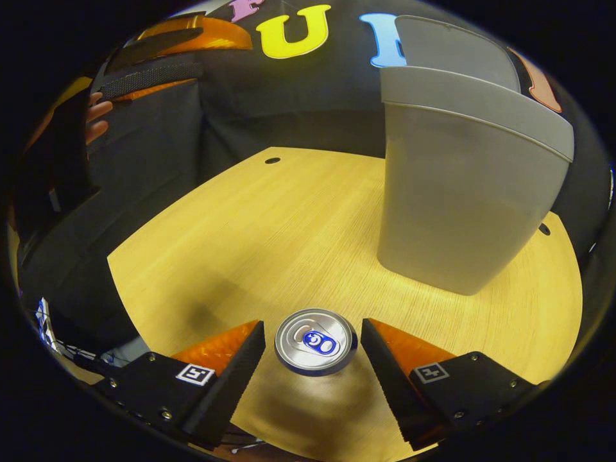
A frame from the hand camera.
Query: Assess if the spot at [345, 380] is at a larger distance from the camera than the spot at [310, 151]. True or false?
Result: False.
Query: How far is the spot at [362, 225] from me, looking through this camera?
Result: ~35.0 centimeters.
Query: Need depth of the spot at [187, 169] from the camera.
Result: ~82.9 centimeters.
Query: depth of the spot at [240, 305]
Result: ~25.8 centimeters.
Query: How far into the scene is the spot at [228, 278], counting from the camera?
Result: ~29.7 centimeters.
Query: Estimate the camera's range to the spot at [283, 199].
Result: ~43.9 centimeters.
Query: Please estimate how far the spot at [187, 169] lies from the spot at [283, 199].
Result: ~71.4 centimeters.
